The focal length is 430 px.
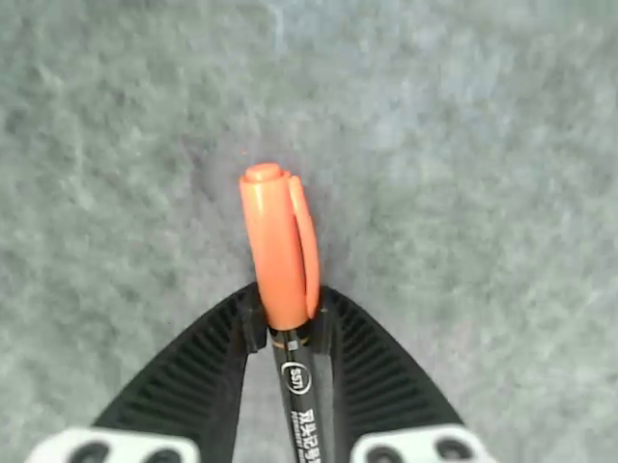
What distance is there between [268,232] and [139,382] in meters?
0.040

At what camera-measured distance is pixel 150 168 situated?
10.2cm

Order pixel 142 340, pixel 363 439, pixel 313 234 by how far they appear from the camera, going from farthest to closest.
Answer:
pixel 142 340 > pixel 313 234 > pixel 363 439

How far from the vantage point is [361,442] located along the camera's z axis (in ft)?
0.258

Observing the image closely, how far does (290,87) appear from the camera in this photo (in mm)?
95

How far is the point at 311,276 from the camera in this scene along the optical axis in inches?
4.07

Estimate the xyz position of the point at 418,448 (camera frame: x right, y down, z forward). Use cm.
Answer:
(1.7, 3.7, 7.5)

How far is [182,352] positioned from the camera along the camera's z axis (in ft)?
0.311

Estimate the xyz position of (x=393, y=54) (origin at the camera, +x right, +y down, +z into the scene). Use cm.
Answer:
(1.6, -3.8, 9.3)

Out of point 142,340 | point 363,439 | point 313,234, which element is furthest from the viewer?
point 142,340

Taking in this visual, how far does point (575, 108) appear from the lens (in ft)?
0.319

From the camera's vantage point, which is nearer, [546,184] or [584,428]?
[546,184]

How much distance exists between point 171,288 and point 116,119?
44mm

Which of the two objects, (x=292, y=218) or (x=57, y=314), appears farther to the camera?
(x=57, y=314)

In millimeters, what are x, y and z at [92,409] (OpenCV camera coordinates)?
(-69, 54, 133)

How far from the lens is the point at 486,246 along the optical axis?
111mm

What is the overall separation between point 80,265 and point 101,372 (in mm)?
36

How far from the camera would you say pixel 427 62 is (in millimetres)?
93

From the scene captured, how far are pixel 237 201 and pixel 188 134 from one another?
0.061ft

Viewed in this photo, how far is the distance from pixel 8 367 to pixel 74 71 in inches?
3.52

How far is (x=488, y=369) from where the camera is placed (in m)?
0.128

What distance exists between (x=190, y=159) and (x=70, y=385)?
3.20 inches
